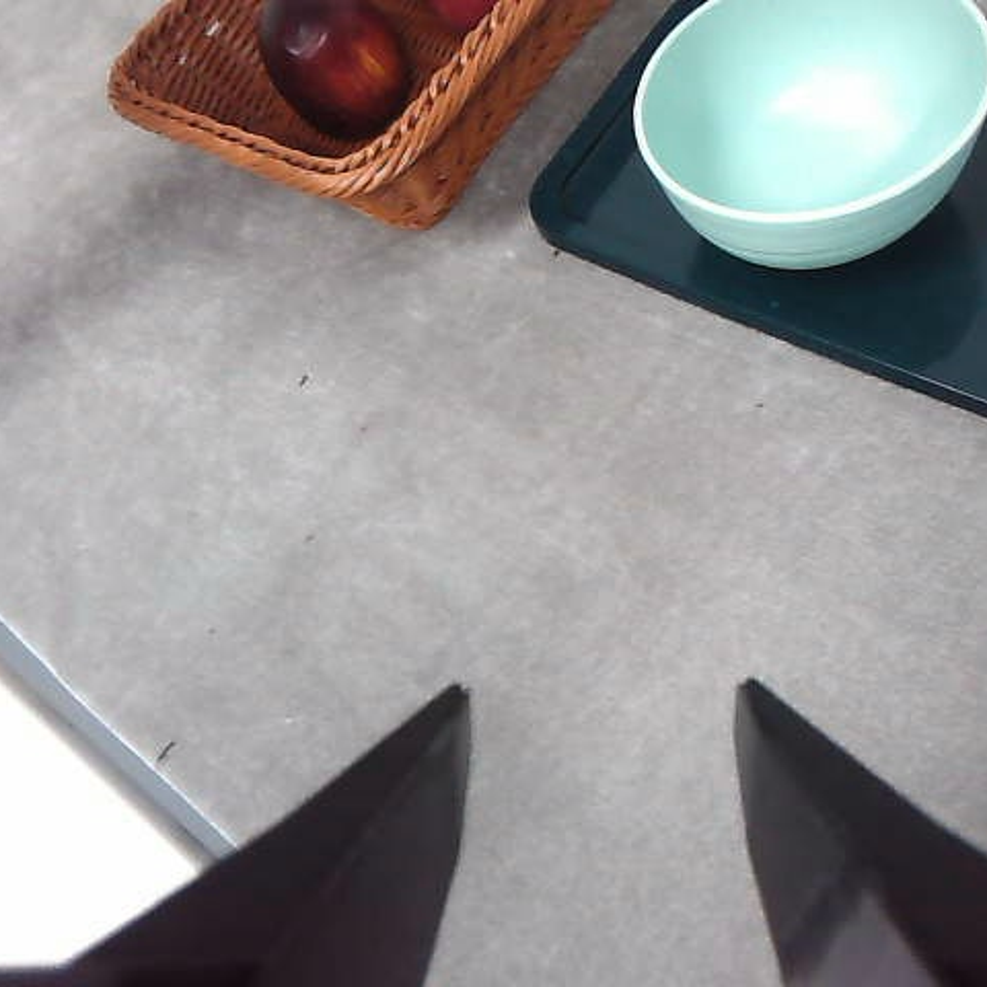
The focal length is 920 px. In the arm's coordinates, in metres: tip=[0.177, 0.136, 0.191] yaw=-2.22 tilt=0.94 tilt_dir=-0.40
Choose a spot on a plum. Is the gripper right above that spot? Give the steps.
Plum: pixel (336, 58)
Where the gripper would land: (787, 885)
Error right in the picture ≈ -0.155 m
Error up in the picture ≈ 0.330 m
Picture right, in the arm's axes = (cos(yaw), sin(yaw)) = (cos(-2.22), sin(-2.22)) = (-0.605, -0.797)
Picture up, in the arm's axes = (-sin(yaw), cos(yaw)) = (0.797, -0.605)
Move = error right × picture right + error up × picture up = -0.155 × (-0.605, -0.797) + 0.330 × (0.797, -0.605) = (0.357, -0.076) m
Goal = tip + move = (0.177, 0.136) + (0.357, -0.076) = (0.534, 0.060) m
Length of the move = √(0.357² + (-0.076)²) = 0.365 m
Lined up (within 0.02 m)? 0.365 ≥ 0.02, so no
